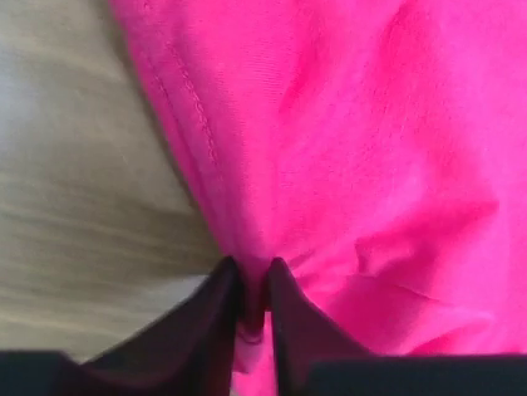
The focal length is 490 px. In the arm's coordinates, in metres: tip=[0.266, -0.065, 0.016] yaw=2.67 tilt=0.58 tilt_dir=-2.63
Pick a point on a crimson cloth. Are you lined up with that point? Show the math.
Crimson cloth: pixel (394, 89)
Spot straight below the gripper: (248, 254)
Gap right in the image ~ 0.045 m
Gap up in the image ~ 0.049 m
Image right, in the arm's axes = (cos(yaw), sin(yaw)) = (cos(2.67), sin(2.67)) = (-0.891, 0.454)
Image up, in the arm's axes = (-sin(yaw), cos(yaw)) = (-0.454, -0.891)
Move = gap right * image right + gap up * image up = 0.045 * (-0.891, 0.454) + 0.049 * (-0.454, -0.891) = (-0.062, -0.023) m
Goal = tip + move = (0.266, -0.065) + (-0.062, -0.023) = (0.204, -0.088) m
Distance to move = sqrt((-0.062)**2 + (-0.023)**2) = 0.066 m
Lined up (within 0.02 m)? 0.066 >= 0.02, so no
